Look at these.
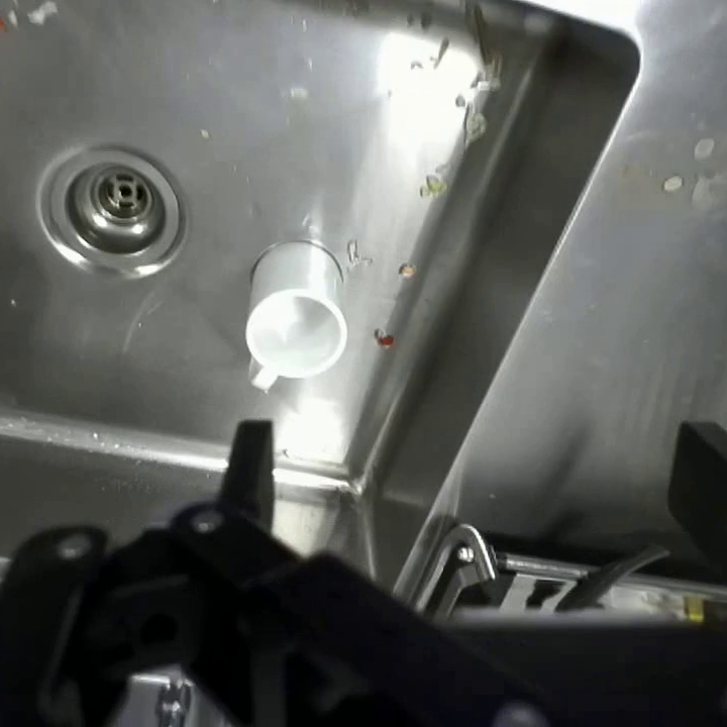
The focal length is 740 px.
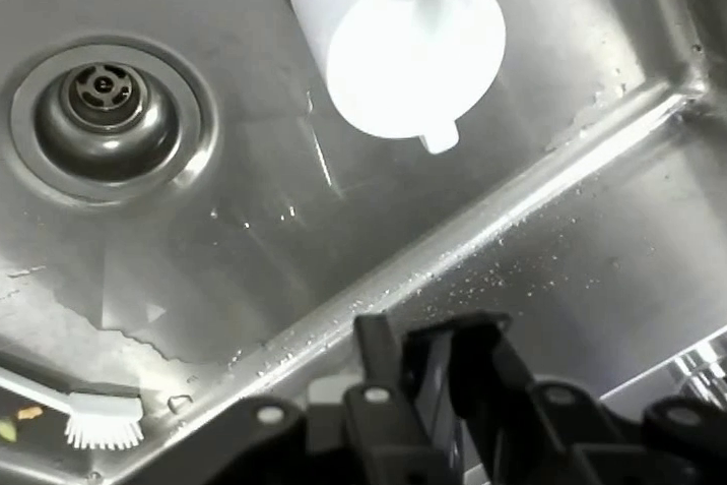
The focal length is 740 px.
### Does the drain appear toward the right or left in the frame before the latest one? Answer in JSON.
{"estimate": "left"}

